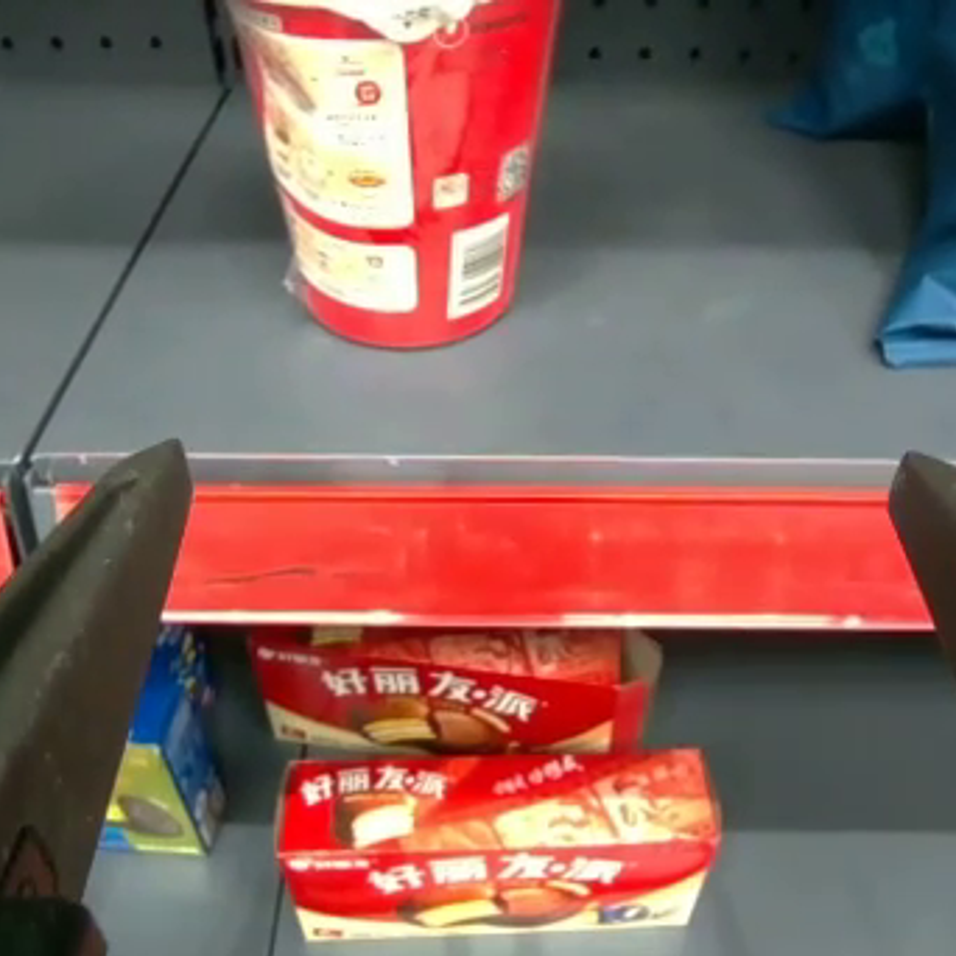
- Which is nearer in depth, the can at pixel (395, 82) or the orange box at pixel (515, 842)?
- the can
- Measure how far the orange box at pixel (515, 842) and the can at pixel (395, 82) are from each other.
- approximately 41.5 cm
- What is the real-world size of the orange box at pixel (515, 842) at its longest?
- approximately 25.0 cm
